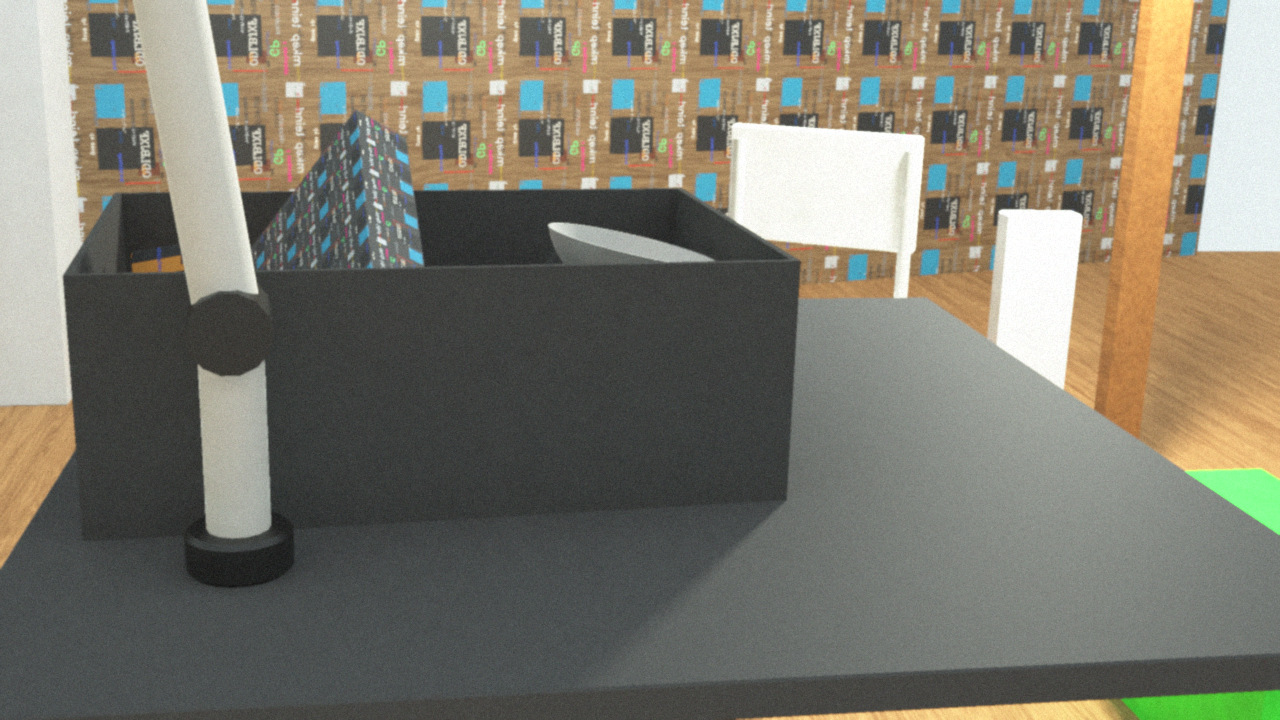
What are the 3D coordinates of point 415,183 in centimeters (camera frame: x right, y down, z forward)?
(-74.6, -58.6, 493.5)

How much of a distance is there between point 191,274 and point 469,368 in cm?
25.3

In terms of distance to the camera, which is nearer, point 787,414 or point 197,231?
point 197,231

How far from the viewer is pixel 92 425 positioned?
1.180m

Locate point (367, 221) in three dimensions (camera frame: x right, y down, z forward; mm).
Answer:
(-232, -118, 1265)

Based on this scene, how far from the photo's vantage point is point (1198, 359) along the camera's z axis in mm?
4766

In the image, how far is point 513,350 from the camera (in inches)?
48.96

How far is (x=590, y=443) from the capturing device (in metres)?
1.282

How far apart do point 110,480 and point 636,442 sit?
1.426ft

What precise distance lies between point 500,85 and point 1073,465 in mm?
3767

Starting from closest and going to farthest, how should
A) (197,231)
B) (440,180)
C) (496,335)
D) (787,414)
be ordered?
(197,231) < (496,335) < (787,414) < (440,180)

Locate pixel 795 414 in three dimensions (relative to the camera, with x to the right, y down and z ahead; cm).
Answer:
(16.7, 5.8, 159.1)

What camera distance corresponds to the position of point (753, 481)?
1.328m

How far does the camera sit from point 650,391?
4.206ft

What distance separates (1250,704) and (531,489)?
53.79 inches

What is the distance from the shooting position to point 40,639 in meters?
1.035

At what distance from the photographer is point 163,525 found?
1.215m

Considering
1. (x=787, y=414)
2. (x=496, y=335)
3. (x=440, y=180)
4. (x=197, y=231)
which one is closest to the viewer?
(x=197, y=231)

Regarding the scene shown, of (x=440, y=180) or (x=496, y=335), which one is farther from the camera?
(x=440, y=180)

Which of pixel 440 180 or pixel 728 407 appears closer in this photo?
pixel 728 407

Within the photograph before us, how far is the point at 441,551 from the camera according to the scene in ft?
3.953

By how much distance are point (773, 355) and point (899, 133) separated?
179.09 inches

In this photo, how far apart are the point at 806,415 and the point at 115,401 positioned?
28.43 inches
